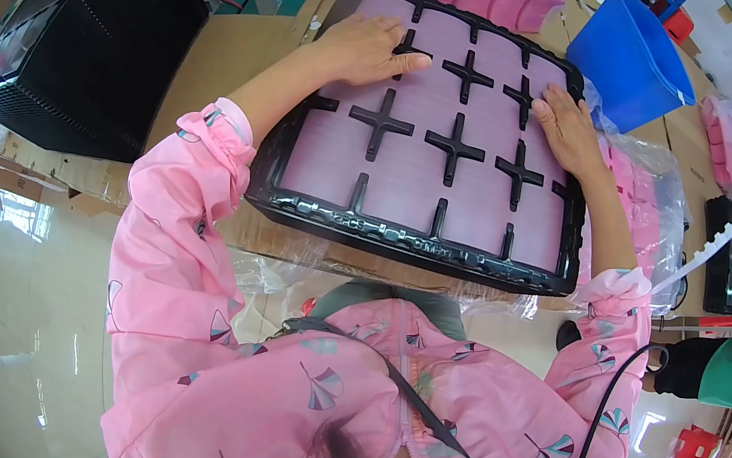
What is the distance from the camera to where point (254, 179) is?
273 millimetres

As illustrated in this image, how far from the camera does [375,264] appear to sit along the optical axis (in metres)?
0.40

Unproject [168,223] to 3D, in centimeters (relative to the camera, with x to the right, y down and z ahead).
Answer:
(-14.1, -0.2, 18.9)

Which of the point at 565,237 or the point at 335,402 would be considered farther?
the point at 565,237

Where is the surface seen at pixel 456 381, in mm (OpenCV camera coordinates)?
(89, 152, 270)

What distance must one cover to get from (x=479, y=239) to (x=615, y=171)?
0.42 meters

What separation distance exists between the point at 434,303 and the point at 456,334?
0.08 m

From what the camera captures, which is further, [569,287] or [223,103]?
[569,287]

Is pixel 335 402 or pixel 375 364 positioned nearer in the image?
pixel 335 402

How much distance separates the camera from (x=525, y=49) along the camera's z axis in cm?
33.8

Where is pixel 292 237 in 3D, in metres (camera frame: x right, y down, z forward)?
(-0.096, 0.011, 0.397)

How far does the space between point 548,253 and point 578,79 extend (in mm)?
275

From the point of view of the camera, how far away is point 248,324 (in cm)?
106.4

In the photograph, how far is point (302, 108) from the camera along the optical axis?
0.29m

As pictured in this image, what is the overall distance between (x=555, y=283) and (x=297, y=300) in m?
0.96

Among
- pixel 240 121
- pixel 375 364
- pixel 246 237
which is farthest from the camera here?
pixel 246 237

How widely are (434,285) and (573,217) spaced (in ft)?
0.67

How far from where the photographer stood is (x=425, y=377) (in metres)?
0.29

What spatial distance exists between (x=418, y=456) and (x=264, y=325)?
1.03 m

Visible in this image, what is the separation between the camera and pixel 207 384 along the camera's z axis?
5.81 inches

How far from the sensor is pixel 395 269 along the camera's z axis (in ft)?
1.33

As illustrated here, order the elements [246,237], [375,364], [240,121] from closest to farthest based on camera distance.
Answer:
[240,121] → [375,364] → [246,237]

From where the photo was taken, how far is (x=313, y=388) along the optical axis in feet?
0.74
